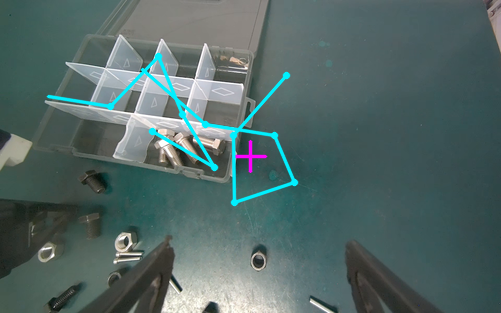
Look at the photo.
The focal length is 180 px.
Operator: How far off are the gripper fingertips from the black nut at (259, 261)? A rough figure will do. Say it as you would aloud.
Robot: One hundred seventy-eight millimetres.
